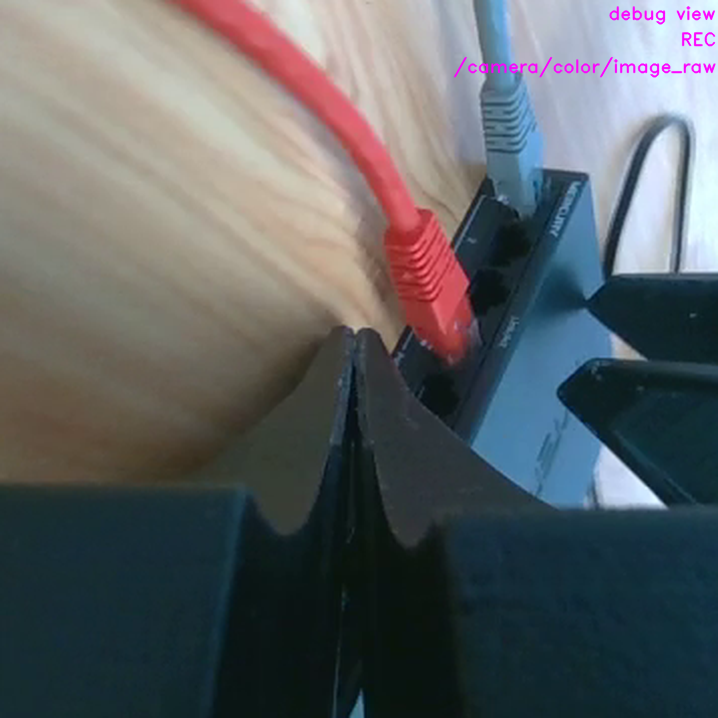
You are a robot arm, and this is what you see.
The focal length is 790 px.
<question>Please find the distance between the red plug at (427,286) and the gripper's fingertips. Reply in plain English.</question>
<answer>It's 0.02 m.</answer>
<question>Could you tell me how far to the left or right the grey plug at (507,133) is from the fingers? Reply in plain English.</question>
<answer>0.03 m to the right, more or less.</answer>
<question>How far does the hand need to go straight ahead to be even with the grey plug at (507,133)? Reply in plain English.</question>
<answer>Roughly 0.05 m.</answer>
